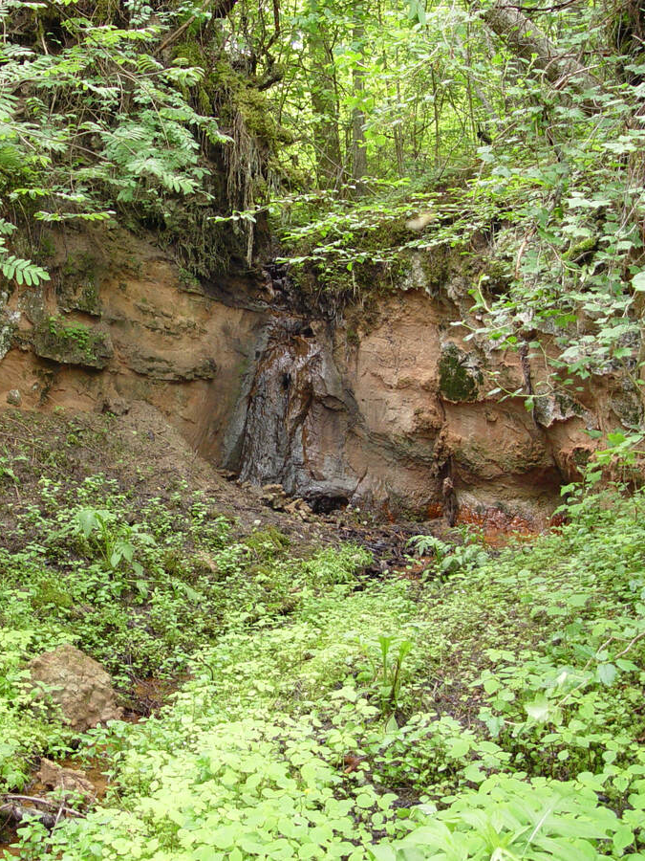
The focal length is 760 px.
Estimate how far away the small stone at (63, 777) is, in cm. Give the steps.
Edge pixels: (37, 772), (96, 792)
Real size ≈ 32.6 cm
Size in pixels = √((96 - 37)² + (792 - 772)²) = 62 px
Distance = focal length × real size / size in pixels = 760 × 32.6 / 62 = 399.6 cm
